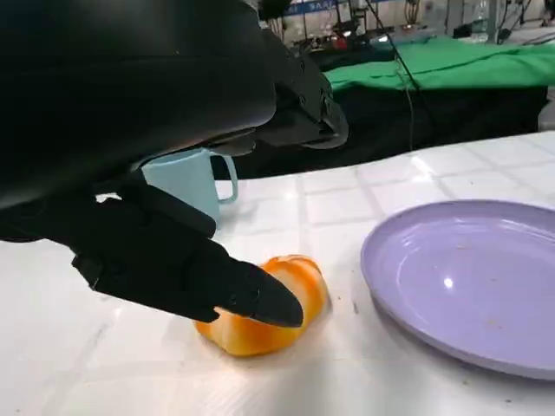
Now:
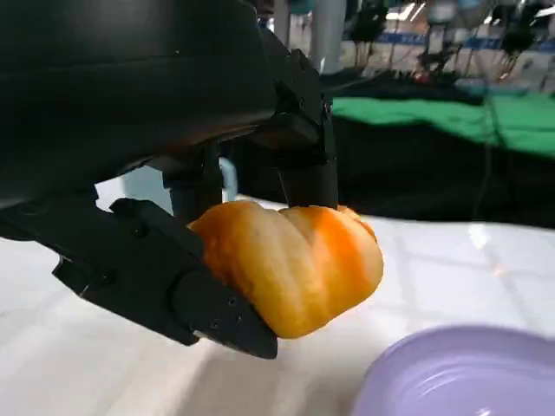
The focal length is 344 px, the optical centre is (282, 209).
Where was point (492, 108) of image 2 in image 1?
[402, 61]
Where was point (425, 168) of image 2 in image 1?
[364, 121]
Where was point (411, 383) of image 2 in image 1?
[390, 247]
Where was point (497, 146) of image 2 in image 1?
[414, 89]
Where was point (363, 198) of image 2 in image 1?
[322, 158]
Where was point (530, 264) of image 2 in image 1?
[452, 168]
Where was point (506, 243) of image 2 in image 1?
[435, 159]
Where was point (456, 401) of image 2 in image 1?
[418, 249]
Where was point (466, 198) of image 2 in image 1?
[401, 137]
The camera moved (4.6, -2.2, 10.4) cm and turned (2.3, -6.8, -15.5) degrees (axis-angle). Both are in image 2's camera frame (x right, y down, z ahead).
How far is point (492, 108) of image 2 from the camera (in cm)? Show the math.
Same point in image 1: (402, 61)
Lens distortion: small
With the camera's turn undone = (402, 61) rotated by (-2.3, 6.8, 15.5) degrees = (483, 113)
Parallax in x = 483 - 492 = -9 px, too small to triangulate
Estimated depth: about 70.9 cm
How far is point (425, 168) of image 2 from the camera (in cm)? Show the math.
Same point in image 1: (364, 121)
Lens distortion: small
With the camera's turn undone = (364, 121) rotated by (-2.3, 6.8, 15.5) degrees = (427, 164)
Parallax in y = 164 - 168 = -4 px, too small to triangulate
Estimated depth: about 58.3 cm
